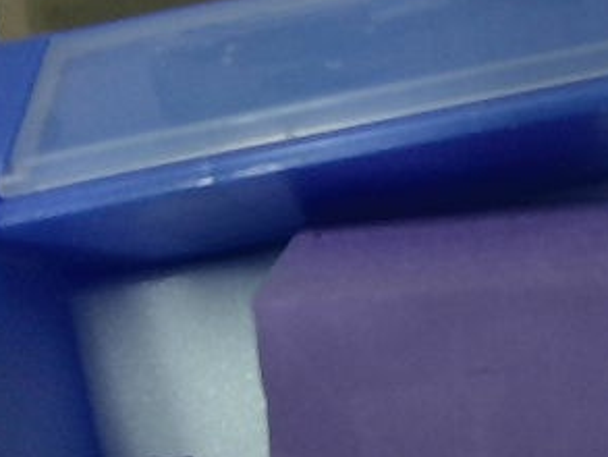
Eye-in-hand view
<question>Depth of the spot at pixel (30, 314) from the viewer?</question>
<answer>19.7 centimetres</answer>
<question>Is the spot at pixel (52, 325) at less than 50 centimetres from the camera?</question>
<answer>yes</answer>
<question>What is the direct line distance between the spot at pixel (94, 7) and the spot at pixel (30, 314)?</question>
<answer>7.6 centimetres</answer>
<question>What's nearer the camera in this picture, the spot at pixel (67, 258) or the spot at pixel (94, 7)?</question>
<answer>the spot at pixel (67, 258)</answer>
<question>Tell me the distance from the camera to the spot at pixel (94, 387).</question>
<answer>21.3 centimetres</answer>
